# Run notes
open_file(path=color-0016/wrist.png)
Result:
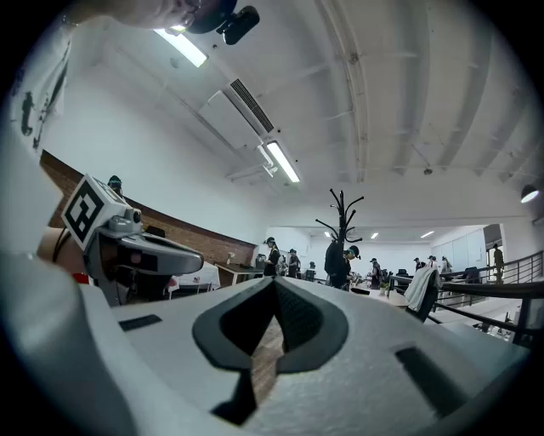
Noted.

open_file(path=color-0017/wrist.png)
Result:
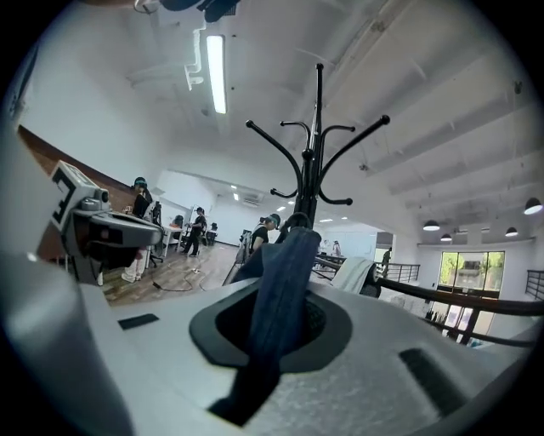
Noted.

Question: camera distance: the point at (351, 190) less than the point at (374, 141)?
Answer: No

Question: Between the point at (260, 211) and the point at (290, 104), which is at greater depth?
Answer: The point at (260, 211)

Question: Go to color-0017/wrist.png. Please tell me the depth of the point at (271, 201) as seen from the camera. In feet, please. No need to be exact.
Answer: 19 ft

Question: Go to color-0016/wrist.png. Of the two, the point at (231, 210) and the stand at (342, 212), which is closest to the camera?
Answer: The stand at (342, 212)

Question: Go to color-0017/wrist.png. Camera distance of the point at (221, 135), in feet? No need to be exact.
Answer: 9 ft

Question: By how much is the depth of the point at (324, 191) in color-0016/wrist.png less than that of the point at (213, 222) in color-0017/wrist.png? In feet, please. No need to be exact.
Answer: 5 ft

